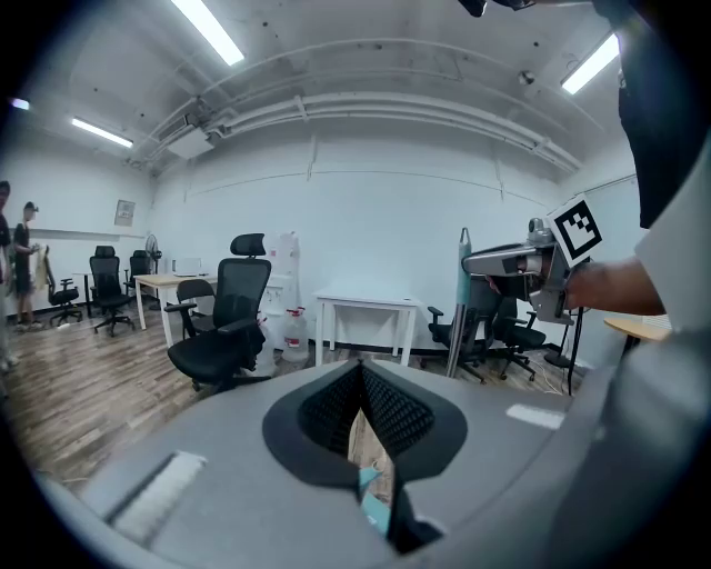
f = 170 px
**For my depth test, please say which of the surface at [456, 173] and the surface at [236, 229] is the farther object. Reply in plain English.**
It's the surface at [236, 229].

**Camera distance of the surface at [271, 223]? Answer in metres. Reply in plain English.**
Estimated at 1.89 metres.

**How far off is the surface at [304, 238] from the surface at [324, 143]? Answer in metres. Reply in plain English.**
approx 1.27 metres

